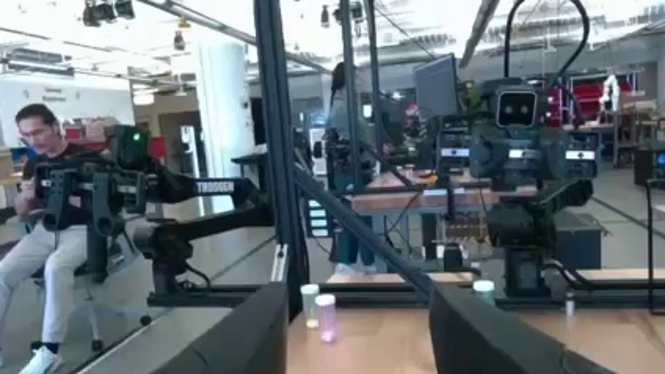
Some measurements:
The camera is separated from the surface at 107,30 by 5.0 m.
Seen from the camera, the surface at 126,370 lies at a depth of 2.5 m.
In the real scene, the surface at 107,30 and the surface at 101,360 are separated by 3.5 m, point to point.
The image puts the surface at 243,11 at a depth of 4.9 m.
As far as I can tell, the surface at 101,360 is 2.7 m from the camera.
